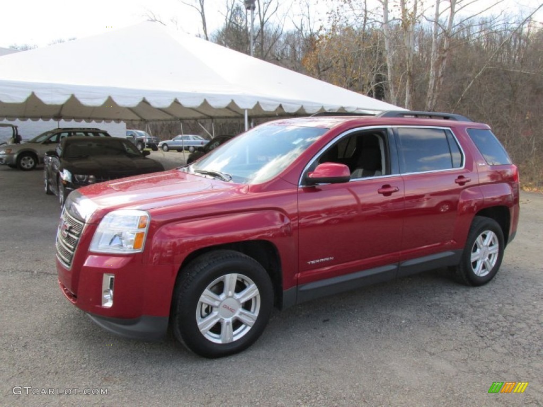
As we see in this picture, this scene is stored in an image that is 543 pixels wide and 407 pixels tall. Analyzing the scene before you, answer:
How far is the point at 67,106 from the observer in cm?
1611

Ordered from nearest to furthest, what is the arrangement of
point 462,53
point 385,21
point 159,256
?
point 159,256 < point 385,21 < point 462,53

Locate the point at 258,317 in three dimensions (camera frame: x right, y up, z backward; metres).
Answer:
(-0.10, -0.88, -3.23)

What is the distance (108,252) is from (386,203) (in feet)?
7.75

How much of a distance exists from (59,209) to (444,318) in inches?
305

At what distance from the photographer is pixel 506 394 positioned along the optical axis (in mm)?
2799

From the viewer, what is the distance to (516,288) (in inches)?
187

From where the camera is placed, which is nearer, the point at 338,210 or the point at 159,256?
the point at 159,256

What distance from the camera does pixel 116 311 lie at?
2.82 metres

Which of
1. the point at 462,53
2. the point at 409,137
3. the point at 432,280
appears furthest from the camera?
the point at 462,53

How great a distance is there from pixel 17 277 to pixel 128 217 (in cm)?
272

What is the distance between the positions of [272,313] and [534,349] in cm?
220

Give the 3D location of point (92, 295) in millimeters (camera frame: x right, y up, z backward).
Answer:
(-1228, -631, -2855)

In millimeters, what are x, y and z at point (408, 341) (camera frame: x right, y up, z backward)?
(1147, -1151, -3480)

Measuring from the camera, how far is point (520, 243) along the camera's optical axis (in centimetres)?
676

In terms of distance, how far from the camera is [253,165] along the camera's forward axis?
3773 millimetres

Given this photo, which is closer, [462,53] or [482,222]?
[482,222]

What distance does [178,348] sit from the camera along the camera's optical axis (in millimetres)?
3271

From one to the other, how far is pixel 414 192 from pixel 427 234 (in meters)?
0.47

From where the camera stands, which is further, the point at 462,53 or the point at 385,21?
the point at 462,53

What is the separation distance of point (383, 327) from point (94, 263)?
8.10ft

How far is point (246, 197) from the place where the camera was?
312 centimetres

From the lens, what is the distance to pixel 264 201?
3.15 metres
